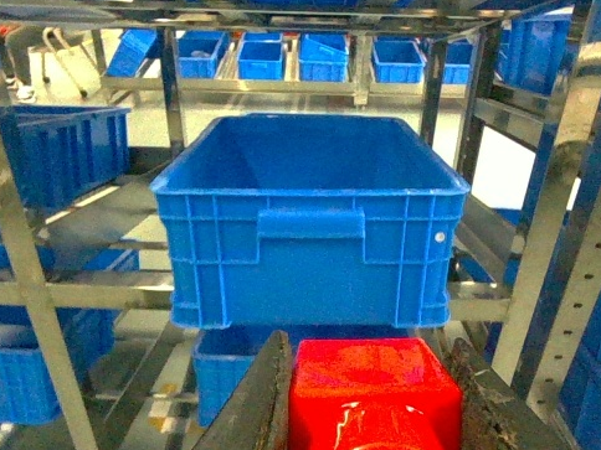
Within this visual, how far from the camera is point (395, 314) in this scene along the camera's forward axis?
54.8 centimetres

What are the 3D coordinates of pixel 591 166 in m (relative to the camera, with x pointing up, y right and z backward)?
(0.075, 0.372, -0.628)

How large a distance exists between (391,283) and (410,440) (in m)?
0.47

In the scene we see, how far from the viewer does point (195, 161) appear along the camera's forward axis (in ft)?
2.10

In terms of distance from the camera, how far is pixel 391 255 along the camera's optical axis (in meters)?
0.52

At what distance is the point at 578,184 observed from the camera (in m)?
0.68

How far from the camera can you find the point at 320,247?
513 millimetres

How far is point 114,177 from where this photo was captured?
4.156 feet

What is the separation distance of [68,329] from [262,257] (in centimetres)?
39.1

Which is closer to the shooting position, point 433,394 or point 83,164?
point 433,394

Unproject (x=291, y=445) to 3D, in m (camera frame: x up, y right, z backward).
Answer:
(-0.037, -0.002, -0.082)

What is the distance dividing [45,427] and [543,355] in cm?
96.0

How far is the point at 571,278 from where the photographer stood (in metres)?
0.68

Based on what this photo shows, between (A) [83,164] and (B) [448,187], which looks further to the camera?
(A) [83,164]

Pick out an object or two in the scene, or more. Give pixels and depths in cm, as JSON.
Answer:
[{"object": "ribbed crate", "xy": [311, 227], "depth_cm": 49.2}, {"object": "red block", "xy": [374, 433], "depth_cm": 7.2}]

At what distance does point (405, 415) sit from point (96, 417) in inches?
35.18

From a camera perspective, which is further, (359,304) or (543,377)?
(543,377)

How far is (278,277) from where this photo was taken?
0.53 m
